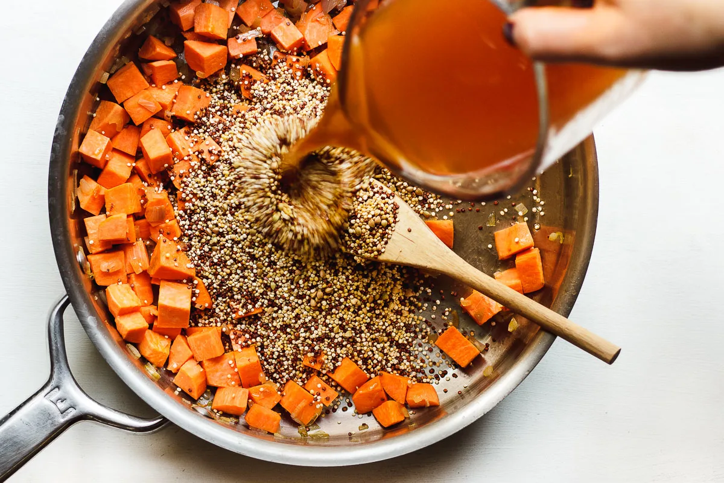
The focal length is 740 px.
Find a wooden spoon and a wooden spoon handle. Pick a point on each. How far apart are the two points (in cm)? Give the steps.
Wooden spoon: pixel (448, 262), depth ≈ 40.4 cm
Wooden spoon handle: pixel (534, 311), depth ≈ 39.2 cm
Difference in the image plane ≈ 5.1 cm
Depth difference = 40.4 − 39.2 = 1.2 cm
Distance = √(difference in the image plane² + depth difference²) = √(5.1² + 1.2²) = 5.2 cm
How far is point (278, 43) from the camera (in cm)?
42.1
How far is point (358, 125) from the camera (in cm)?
33.7
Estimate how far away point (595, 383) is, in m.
0.439
